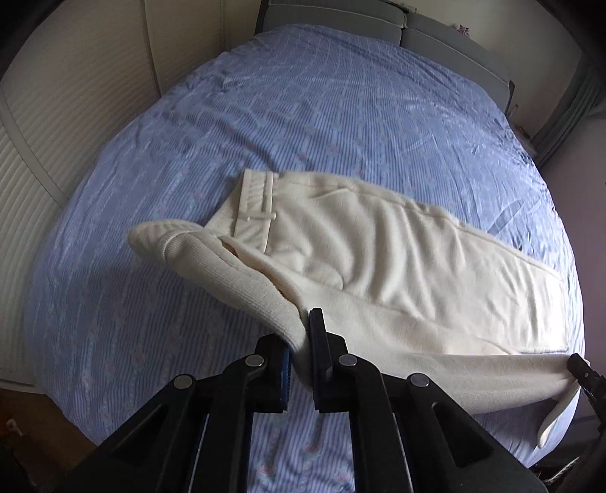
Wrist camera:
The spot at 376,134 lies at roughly 0.429 m from the camera.
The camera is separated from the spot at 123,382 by 0.213 m.
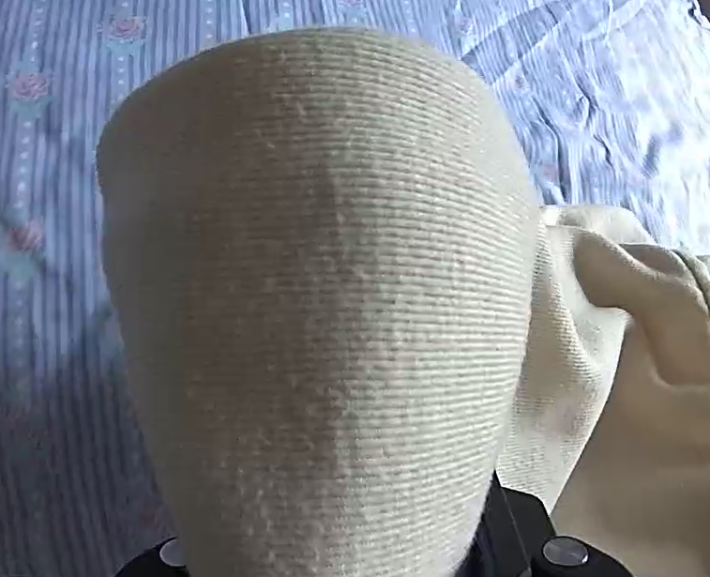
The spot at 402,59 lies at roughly 0.071 m from the camera.
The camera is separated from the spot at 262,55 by 0.067 m.
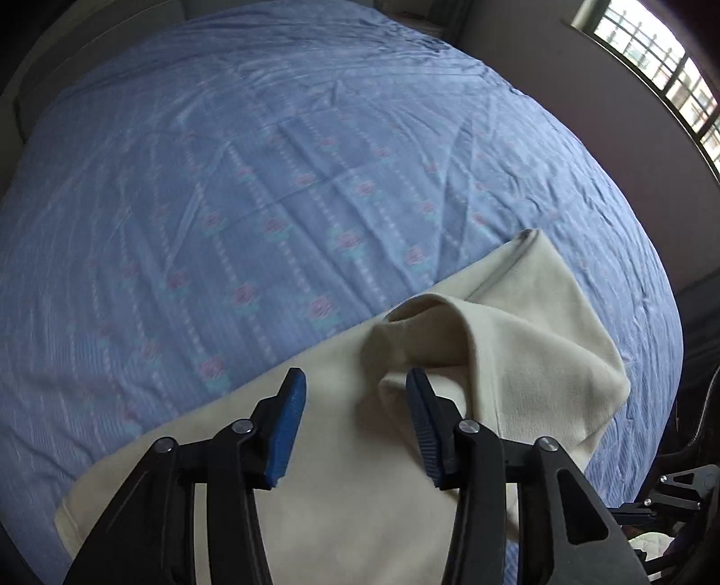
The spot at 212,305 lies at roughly 0.198 m from the camera.
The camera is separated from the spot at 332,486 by 0.165 m.
